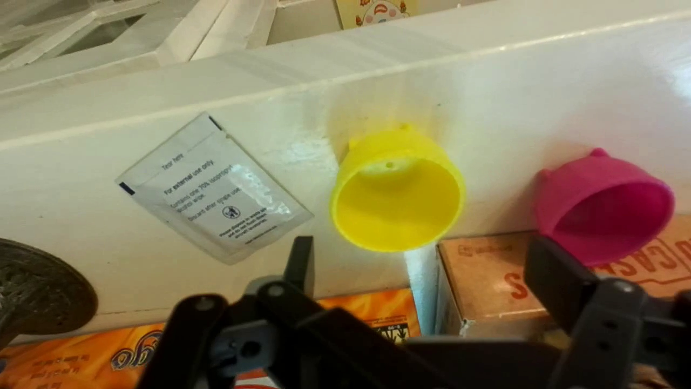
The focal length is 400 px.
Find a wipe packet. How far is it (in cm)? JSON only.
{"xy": [216, 188], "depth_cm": 19.7}
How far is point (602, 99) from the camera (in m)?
0.18
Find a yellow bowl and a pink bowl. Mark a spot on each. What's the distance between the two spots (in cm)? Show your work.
Yellow bowl: pixel (396, 200), depth ~ 19.8 cm
Pink bowl: pixel (598, 205), depth ~ 21.1 cm
Difference across the image ~ 10.9 cm
Depth difference = 21.1 - 19.8 = 1.3 cm
Distance = sqrt(difference across the image**2 + depth difference**2) = sqrt(10.9**2 + 1.3**2) = 11.0 cm
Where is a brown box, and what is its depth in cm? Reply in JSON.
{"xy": [486, 270], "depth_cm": 21.6}
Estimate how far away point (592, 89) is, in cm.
17.6
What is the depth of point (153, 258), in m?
0.23
